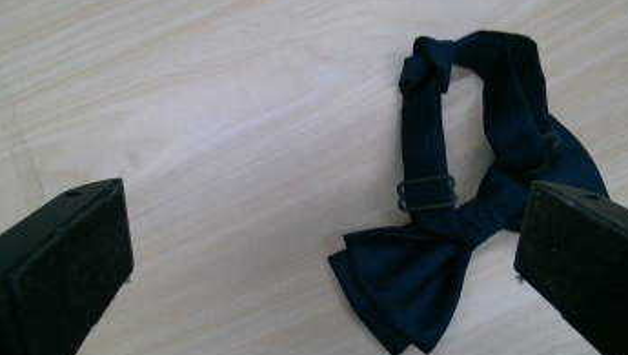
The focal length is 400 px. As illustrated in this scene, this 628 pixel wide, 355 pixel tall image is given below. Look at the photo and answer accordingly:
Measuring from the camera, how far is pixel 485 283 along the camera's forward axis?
169 millimetres

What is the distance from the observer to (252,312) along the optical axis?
0.557 feet

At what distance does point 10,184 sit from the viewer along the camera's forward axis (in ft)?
0.604

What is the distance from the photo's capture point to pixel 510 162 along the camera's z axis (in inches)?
6.29

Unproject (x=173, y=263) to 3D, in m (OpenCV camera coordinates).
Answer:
(-0.064, 0.039, 0.175)

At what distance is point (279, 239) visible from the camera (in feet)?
0.576

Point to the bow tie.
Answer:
[457, 221]

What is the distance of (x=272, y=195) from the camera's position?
0.589 ft

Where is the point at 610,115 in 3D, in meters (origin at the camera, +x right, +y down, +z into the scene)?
(0.132, -0.027, 0.181)

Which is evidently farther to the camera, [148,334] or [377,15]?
[377,15]

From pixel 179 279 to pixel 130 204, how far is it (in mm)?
42

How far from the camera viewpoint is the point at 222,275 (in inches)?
6.82

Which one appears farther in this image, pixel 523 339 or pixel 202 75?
pixel 202 75

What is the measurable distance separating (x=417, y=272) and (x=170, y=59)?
15.2 centimetres

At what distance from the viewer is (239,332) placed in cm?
16.8

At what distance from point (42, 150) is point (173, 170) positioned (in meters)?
0.068

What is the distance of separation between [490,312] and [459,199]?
4.9cm
